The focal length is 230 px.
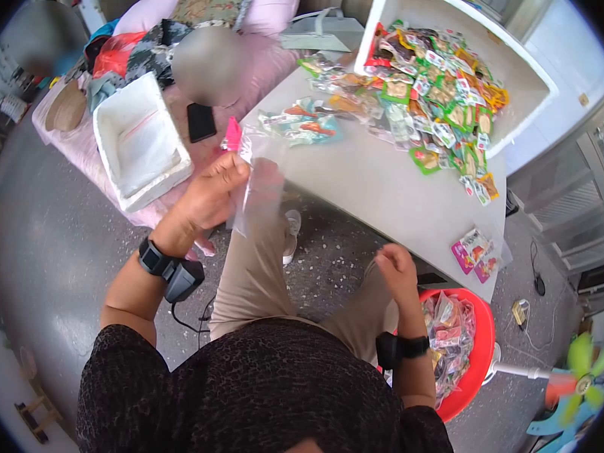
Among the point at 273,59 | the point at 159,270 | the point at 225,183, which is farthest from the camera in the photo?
the point at 273,59

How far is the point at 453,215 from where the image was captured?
488 mm

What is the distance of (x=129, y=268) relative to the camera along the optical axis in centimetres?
23.7

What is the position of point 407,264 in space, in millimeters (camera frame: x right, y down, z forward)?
(177, 64, 357)

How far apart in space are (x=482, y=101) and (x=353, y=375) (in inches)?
31.34

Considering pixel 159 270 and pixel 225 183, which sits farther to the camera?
pixel 159 270

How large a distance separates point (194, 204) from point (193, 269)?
0.268 feet

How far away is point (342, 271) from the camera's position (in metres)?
0.902

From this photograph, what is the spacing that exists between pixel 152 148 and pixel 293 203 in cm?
58.4

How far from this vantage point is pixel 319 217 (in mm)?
950

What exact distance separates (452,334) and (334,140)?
86.8cm

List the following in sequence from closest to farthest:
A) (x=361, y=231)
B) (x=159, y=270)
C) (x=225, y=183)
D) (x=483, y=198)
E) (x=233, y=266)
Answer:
(x=225, y=183)
(x=159, y=270)
(x=233, y=266)
(x=483, y=198)
(x=361, y=231)

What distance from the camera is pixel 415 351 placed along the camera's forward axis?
31.8cm

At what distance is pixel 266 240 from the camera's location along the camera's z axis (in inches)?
18.58

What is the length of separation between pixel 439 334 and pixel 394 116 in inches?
31.91

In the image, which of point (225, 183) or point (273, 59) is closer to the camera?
point (225, 183)

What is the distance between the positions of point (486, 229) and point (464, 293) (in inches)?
17.21

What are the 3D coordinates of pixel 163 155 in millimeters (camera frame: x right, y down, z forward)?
(-328, -168, 458)

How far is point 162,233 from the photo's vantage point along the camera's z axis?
0.244m

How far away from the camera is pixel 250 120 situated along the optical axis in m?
0.503

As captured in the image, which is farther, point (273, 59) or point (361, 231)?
point (361, 231)

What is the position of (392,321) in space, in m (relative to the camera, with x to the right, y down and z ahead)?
(0.194, 0.201, 0.436)

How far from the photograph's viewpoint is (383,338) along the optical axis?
34.4cm
